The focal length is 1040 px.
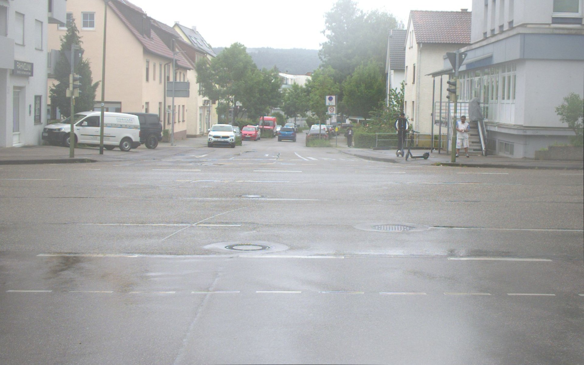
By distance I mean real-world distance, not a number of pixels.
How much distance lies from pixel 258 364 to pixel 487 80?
4480 cm

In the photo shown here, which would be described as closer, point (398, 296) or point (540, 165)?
point (398, 296)

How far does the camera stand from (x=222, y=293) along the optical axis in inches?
462

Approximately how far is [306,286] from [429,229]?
6418 mm

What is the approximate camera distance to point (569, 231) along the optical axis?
722 inches

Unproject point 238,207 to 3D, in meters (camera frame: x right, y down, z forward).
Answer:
(-1.05, 0.58, 21.25)

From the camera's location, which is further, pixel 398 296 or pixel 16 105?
pixel 16 105

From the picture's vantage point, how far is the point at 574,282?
42.3 feet

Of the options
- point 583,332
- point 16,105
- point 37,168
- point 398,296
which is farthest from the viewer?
point 16,105

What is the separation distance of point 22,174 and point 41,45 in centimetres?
2021

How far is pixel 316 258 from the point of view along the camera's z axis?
15.1m

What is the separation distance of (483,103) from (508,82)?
76.8 inches

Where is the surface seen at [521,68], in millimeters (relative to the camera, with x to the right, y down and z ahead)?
(9483, -4477, 42741)

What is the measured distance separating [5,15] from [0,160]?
393 inches

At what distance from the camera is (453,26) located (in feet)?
256

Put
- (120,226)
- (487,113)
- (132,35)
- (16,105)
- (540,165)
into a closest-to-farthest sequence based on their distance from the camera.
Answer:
(120,226), (540,165), (16,105), (487,113), (132,35)

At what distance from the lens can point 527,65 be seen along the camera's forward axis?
135 feet

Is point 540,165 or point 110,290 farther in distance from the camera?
point 540,165

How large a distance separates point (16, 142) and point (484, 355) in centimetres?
3677

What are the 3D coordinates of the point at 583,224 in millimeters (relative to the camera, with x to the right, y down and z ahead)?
(5399, 839, 19188)

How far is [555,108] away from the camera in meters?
39.7

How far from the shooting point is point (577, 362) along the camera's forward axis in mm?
7936

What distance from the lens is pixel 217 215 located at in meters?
19.9
